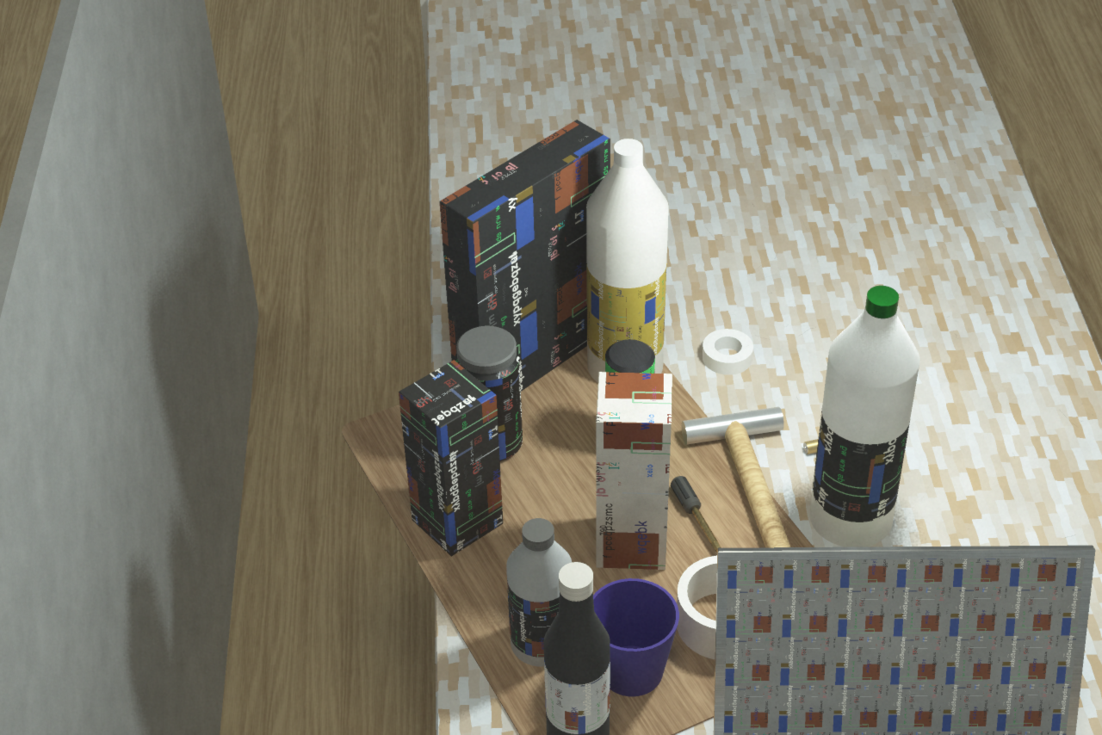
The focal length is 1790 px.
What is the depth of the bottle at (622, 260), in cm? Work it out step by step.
True size ≈ 8.5 cm
Edge pixels: (587, 260), (665, 260)
Size in pixels = 665 − 587 = 78 px
Distance = focal length × true size ÷ size in pixels = 1790 × 8.5 ÷ 78 = 195.1 cm
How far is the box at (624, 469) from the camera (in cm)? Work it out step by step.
True size ≈ 7.2 cm
Edge pixels: (596, 469), (669, 471)
Size in pixels = √((669 − 596)² + (471 − 469)²) = 73 px
Distance = focal length × true size ÷ size in pixels = 1790 × 7.2 ÷ 73 = 176.5 cm
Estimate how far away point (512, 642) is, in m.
1.76
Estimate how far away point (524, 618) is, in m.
1.72
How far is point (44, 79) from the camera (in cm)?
173.5
